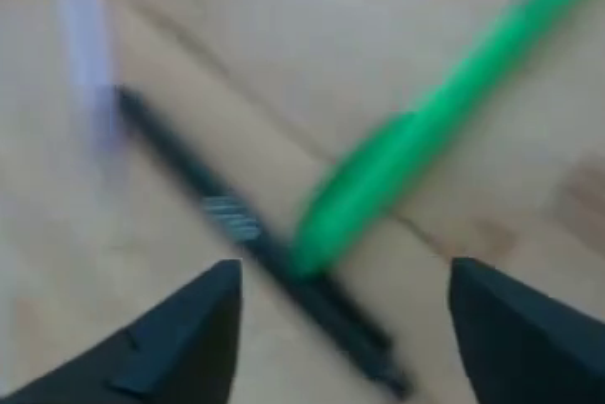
Query: To slide the green marker at pixel (476, 97) to the nearest side edge of the photo, which way should it move, left or right?
A) right
B) left
Result: A
Query: If the black pen at pixel (260, 258) and the green marker at pixel (476, 97) swapped places, on which side of the green marker at pixel (476, 97) would the black pen at pixel (260, 258) then be in the image, right or left?
A) left
B) right
Result: B
